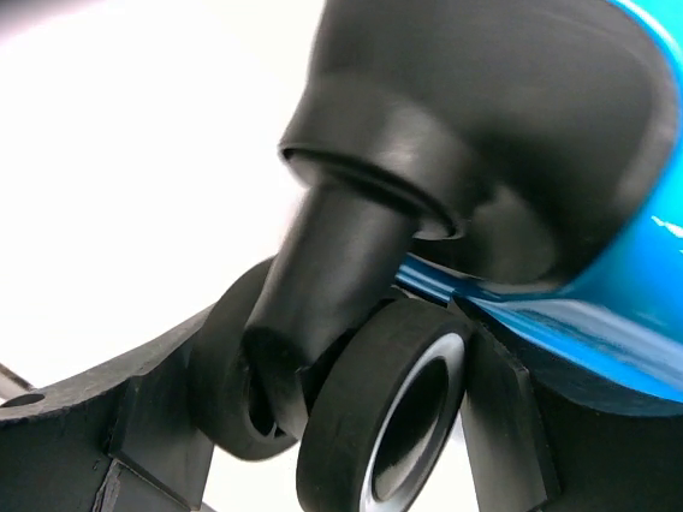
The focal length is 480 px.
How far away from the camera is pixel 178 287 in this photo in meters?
0.300

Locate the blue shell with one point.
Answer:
(645, 269)

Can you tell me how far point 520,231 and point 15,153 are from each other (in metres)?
0.337

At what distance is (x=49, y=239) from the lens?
1.010 ft

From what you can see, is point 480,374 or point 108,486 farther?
point 480,374

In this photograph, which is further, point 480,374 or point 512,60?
point 480,374

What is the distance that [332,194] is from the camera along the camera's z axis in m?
0.096

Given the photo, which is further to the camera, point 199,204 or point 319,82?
point 199,204

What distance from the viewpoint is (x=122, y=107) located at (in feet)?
1.040

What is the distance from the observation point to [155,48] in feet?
1.054

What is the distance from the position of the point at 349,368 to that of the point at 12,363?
291 mm

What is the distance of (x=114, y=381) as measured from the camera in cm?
8.6

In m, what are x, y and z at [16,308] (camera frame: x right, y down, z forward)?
(-0.204, 0.033, 0.303)

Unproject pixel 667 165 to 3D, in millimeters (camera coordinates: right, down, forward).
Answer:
(67, -19, 94)

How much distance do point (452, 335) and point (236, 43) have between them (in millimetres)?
283

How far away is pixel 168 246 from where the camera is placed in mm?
304

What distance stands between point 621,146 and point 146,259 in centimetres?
27.8

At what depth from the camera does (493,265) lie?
11.4 centimetres
